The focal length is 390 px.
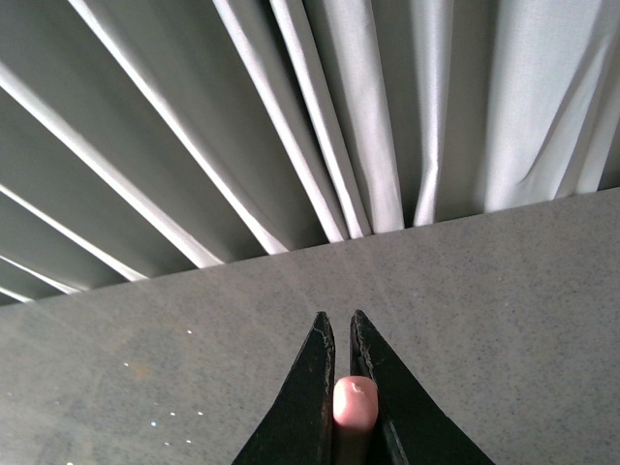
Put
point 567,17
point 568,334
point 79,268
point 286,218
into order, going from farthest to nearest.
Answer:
point 79,268 > point 286,218 > point 568,334 > point 567,17

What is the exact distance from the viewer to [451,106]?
0.41 m

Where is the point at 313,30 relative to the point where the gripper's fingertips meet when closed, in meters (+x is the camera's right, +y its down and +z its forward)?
(-0.005, -0.203, 0.235)

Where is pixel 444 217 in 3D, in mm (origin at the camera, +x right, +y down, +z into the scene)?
(188, -27, 538)

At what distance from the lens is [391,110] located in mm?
400

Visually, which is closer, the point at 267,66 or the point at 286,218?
the point at 267,66

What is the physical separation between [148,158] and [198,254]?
0.594 ft

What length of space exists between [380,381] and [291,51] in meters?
0.33

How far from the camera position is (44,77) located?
37.4cm

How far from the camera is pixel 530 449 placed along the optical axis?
0.35 meters

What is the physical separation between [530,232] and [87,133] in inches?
20.99

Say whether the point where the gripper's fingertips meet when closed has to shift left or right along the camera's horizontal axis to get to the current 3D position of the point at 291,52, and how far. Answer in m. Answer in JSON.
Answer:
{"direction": "left", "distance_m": 0.025}

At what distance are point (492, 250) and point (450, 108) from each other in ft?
0.62

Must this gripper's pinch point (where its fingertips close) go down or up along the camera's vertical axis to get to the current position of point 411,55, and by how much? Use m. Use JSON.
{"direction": "up", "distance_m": 0.191}

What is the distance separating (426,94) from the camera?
15.03 inches

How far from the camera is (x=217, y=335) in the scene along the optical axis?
0.55 m

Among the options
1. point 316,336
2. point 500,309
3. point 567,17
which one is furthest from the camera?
point 500,309

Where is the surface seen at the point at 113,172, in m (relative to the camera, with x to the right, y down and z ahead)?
(-0.232, -0.075, 0.454)

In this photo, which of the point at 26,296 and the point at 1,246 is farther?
the point at 26,296

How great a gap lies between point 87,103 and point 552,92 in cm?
46.7

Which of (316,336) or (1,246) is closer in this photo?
(316,336)

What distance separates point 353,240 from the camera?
56.7 centimetres

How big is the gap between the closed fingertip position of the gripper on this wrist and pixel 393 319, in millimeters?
392

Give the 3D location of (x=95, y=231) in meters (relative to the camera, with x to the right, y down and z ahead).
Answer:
(-0.321, -0.008, 0.573)

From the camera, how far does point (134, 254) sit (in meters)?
0.63

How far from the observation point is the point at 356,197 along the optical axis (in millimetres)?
501

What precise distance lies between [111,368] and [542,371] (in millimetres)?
567
